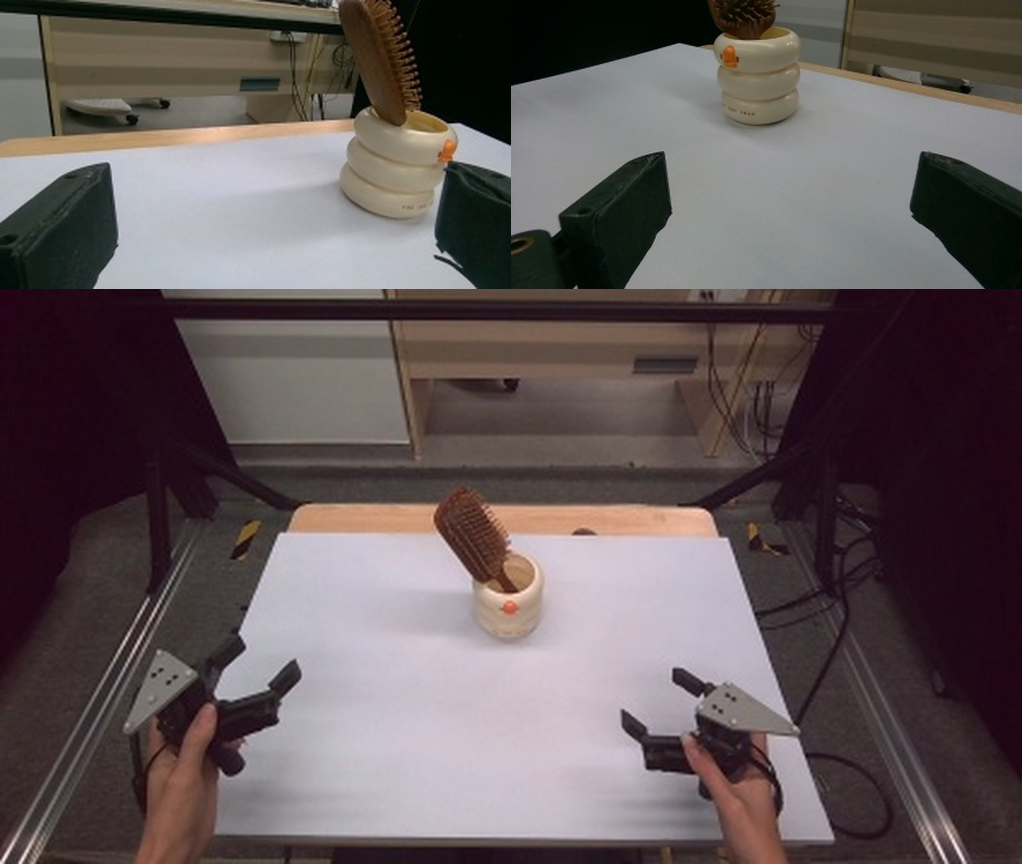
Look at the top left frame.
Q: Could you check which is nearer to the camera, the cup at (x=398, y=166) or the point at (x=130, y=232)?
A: Looks like the point at (x=130, y=232).
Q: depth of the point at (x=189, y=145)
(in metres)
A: Close to 0.466m.
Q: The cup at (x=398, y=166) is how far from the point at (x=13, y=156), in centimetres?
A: Around 44.2cm.
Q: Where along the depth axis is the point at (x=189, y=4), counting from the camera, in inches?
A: The camera is 53.8in from the point at (x=189, y=4).
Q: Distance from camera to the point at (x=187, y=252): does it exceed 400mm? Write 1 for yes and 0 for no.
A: 0
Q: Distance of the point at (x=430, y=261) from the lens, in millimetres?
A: 325mm, roughly.
